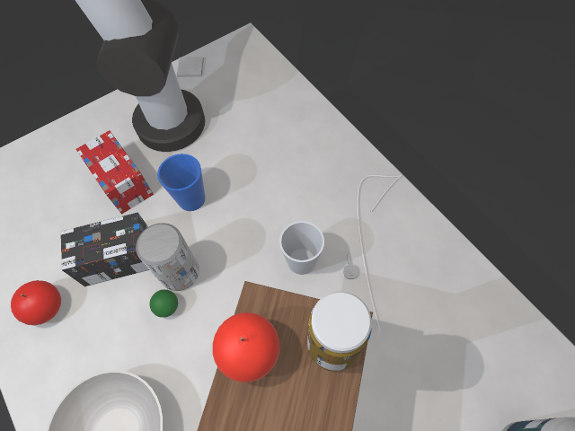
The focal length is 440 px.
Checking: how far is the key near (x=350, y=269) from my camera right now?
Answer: 71.4 centimeters.
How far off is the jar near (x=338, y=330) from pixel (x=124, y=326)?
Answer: 41.6 centimeters.
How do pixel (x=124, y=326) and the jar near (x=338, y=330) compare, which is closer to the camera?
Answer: The jar near (x=338, y=330).
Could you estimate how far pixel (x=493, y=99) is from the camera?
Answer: 192.2 centimeters.
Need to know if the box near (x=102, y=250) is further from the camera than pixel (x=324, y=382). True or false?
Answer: True.
